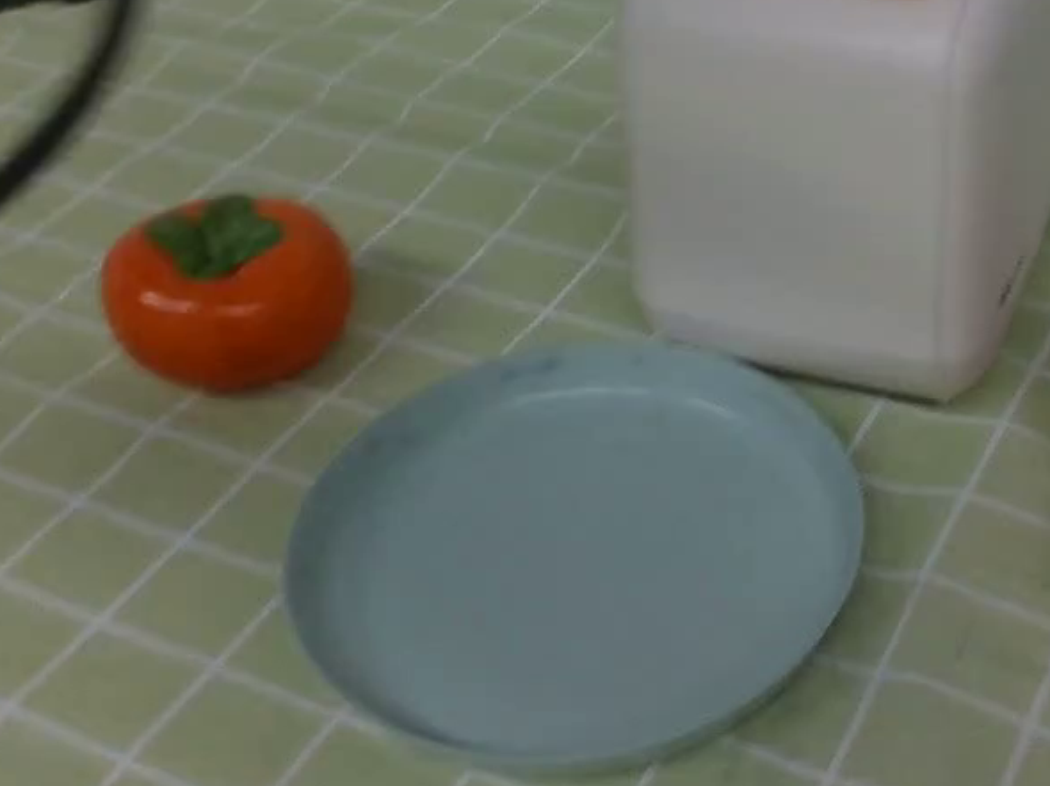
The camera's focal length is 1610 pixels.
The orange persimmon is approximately 3.5 in in width.
